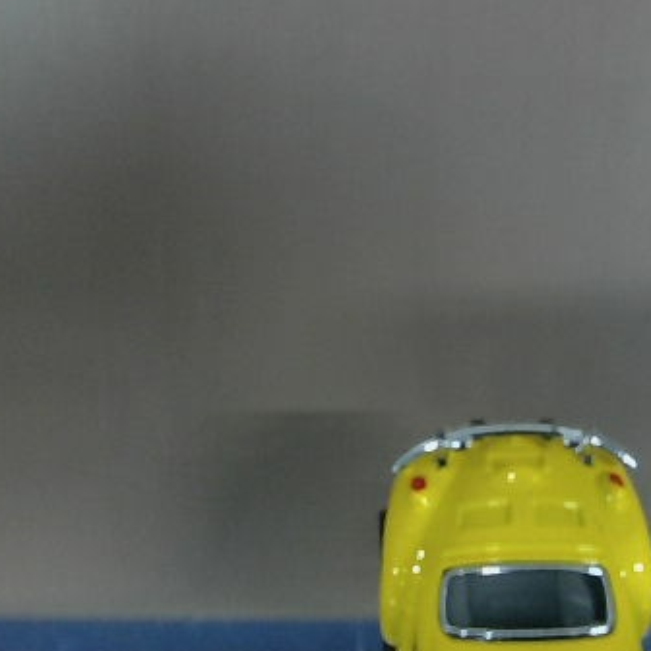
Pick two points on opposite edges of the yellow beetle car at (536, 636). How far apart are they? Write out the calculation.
Real span ≈ 3.9 cm
Edge pixels: (384, 636), (642, 636)
Span in the image = 642 - 384 = 258 px
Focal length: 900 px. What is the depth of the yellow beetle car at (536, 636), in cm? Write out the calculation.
Distance from the camera = focal length * real span / span in the image = 900 * 3.9 / 258 = 13.6 cm
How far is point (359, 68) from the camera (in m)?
0.175
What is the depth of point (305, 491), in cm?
19.8
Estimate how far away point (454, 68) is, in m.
0.177
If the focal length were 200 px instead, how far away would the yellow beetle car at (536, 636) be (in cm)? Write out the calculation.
Distance from the camera = focal length * real span / span in the image = 200 * 3.9 / 258 = 3.0 cm
